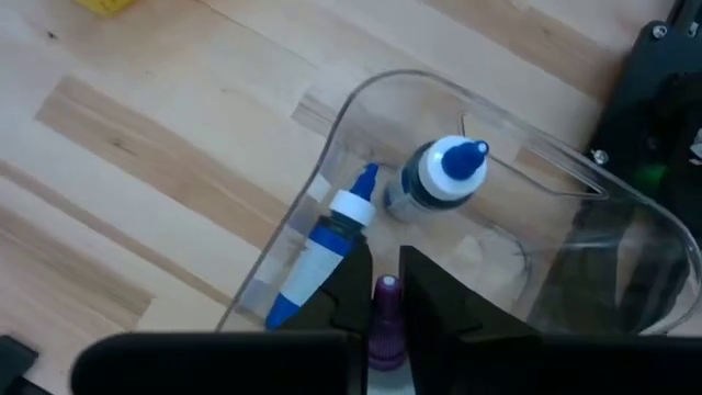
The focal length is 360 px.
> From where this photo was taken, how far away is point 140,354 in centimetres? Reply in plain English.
Its depth is about 3.5 cm.
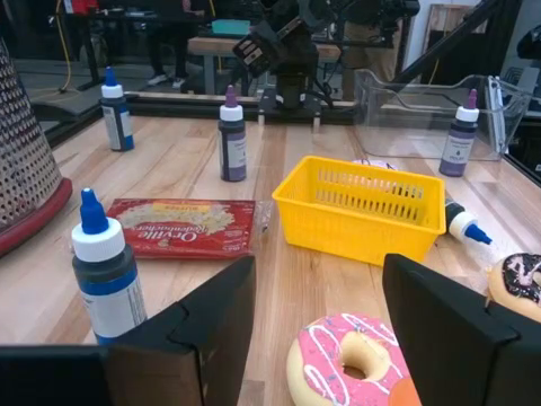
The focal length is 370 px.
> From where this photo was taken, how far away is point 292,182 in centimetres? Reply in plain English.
Its depth is about 37.9 cm.
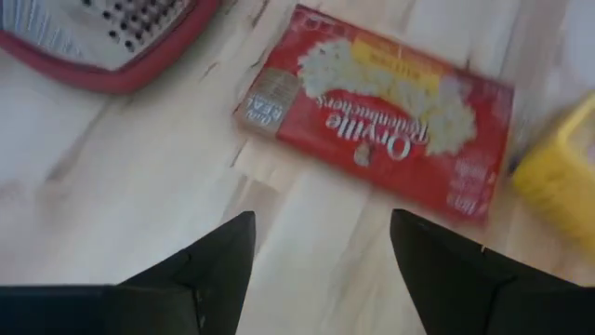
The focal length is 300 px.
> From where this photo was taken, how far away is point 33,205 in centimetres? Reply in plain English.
Its depth is about 17.0 cm.
